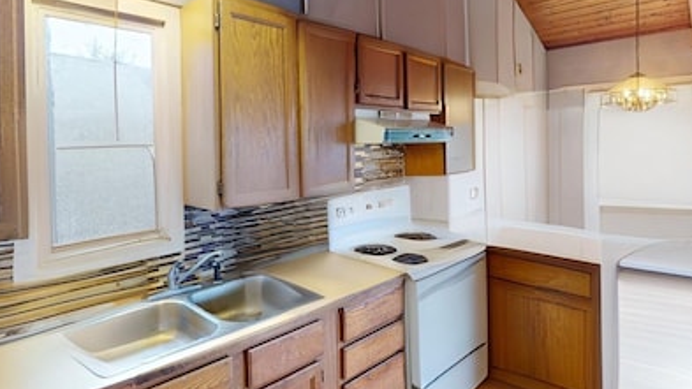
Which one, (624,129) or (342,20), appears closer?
(342,20)

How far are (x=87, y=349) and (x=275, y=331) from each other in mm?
661

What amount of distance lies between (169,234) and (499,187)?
241cm

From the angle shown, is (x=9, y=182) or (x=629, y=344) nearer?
(x=9, y=182)

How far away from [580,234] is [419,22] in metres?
1.68

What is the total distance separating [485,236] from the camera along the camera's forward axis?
10.0 ft

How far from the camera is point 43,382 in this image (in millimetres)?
1129

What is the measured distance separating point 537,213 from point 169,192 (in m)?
2.54

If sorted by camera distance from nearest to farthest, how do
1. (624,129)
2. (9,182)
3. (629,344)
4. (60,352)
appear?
(9,182) → (60,352) → (629,344) → (624,129)

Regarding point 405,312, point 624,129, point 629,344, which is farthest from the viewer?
point 624,129

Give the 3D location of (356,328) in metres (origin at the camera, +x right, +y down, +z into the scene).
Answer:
(0.03, 0.58, 1.95)

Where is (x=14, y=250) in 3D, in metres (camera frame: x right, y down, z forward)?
(-1.13, 0.19, 1.43)

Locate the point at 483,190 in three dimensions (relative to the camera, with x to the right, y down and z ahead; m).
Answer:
(0.97, -0.02, 3.35)

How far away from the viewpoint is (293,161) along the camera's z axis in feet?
6.61

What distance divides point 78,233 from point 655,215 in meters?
5.96

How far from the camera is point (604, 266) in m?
2.54

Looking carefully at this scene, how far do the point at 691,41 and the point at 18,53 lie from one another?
5.68m

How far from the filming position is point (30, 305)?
4.77 feet

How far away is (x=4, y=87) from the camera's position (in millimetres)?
1088

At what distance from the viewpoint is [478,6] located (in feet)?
12.5

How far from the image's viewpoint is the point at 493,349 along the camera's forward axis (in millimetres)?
2924

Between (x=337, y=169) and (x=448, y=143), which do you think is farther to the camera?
(x=448, y=143)

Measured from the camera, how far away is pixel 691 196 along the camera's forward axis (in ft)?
17.3
